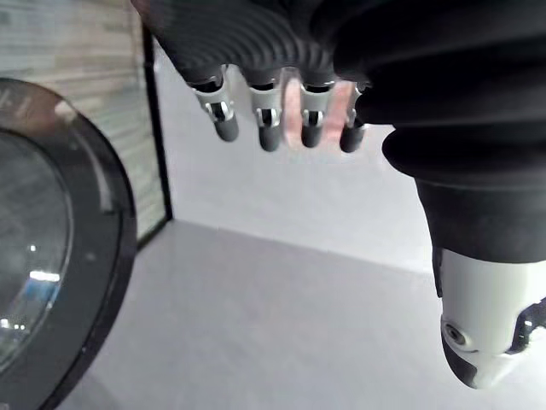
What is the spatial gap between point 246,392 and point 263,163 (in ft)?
3.075

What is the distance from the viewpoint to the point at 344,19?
0.060m

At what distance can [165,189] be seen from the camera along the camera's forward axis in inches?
56.33

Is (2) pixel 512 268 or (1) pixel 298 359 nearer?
(2) pixel 512 268

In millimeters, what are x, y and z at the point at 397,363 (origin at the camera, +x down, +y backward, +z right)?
(589, -1000, 452)

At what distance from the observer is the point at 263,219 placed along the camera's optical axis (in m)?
1.446

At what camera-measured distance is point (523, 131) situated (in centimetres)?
4.8

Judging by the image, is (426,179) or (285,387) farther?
(285,387)

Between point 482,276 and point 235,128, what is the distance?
158 mm

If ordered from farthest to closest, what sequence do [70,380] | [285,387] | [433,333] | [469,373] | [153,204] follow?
1. [153,204]
2. [433,333]
3. [285,387]
4. [70,380]
5. [469,373]

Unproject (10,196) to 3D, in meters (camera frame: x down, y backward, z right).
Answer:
(-0.013, -0.236, -0.250)

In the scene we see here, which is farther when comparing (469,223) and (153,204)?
(153,204)

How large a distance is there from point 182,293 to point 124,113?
0.811 m

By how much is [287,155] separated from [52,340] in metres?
1.118

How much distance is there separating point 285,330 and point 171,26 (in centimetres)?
110.9

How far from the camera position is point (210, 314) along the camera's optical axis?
1049 millimetres

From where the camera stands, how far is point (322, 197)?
132.3 cm

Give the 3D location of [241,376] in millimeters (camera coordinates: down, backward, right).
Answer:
(557, -872, -136)

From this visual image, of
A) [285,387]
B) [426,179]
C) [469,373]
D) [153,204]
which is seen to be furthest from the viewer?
[153,204]

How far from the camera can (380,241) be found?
54.91 inches

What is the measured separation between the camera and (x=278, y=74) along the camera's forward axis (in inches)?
4.63

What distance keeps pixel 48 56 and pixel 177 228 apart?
919 mm

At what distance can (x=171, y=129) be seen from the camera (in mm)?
1269
